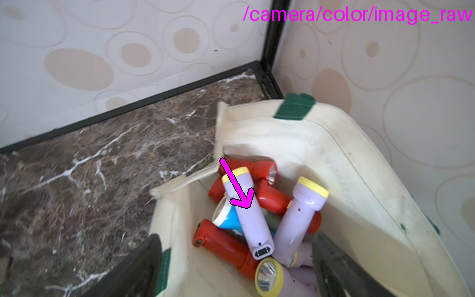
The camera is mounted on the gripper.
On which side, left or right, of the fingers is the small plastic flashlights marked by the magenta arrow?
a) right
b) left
a
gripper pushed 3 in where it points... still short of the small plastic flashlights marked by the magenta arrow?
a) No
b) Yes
b
